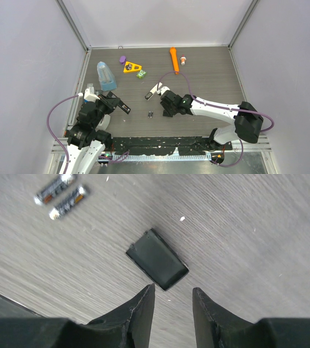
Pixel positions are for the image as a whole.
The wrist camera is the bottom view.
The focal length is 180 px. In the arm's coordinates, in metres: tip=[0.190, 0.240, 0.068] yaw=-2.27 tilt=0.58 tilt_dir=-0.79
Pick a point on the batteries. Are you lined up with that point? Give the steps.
Batteries: pixel (67, 203)
Going straight down, the gripper lands at: (170, 269)
Gap right in the picture ≈ -0.099 m
Gap up in the picture ≈ 0.070 m
Picture right, in the arm's axes = (cos(yaw), sin(yaw)) = (cos(-2.27), sin(-2.27)) = (-0.644, -0.765)
Picture up, in the arm's axes = (-sin(yaw), cos(yaw)) = (0.765, -0.644)
Move = gap right × picture right + gap up × picture up = -0.099 × (-0.644, -0.765) + 0.070 × (0.765, -0.644) = (0.117, 0.031) m
Goal = tip + move = (0.190, 0.240) + (0.117, 0.031) = (0.307, 0.271) m
Distance to move = √(0.117² + 0.031²) = 0.121 m
Lined up (within 0.02 m)? 0.121 ≥ 0.02, so no
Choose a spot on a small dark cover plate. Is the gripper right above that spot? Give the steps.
Small dark cover plate: pixel (157, 258)
Going straight down, the gripper lands at: (170, 269)
Gap right in the picture ≈ -0.015 m
Gap up in the picture ≈ 0.013 m
Picture right, in the arm's axes = (cos(yaw), sin(yaw)) = (cos(-2.27), sin(-2.27)) = (-0.644, -0.765)
Picture up, in the arm's axes = (-sin(yaw), cos(yaw)) = (0.765, -0.644)
Move = gap right × picture right + gap up × picture up = -0.015 × (-0.644, -0.765) + 0.013 × (0.765, -0.644) = (0.020, 0.003) m
Goal = tip + move = (0.190, 0.240) + (0.020, 0.003) = (0.210, 0.243) m
Distance to move = √(0.020² + 0.003²) = 0.02022 m
Lined up (within 0.02 m)? 0.02022 ≥ 0.02, so no
